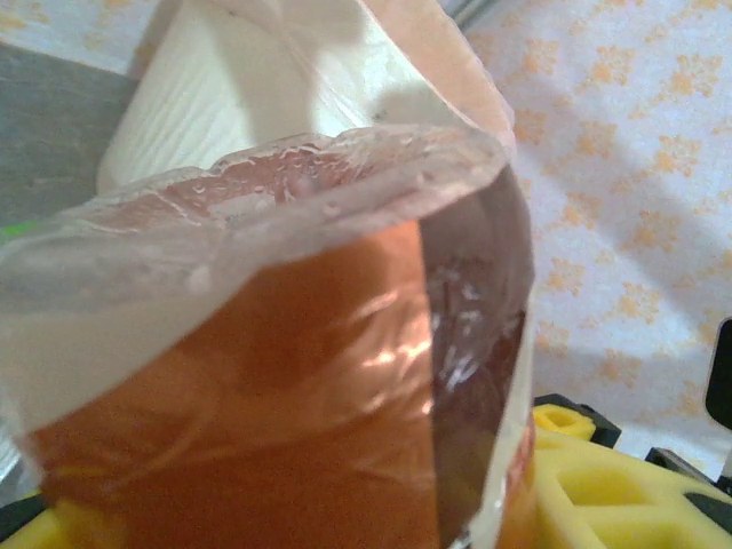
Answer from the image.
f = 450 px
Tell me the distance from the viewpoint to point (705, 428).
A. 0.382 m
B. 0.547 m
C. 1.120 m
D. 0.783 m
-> B
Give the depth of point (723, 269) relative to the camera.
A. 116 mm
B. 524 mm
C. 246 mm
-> B
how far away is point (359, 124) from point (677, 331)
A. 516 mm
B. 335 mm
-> A
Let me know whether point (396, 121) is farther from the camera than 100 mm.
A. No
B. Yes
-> B
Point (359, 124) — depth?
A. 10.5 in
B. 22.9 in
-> A
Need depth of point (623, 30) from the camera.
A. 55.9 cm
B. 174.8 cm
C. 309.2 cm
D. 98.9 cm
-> A
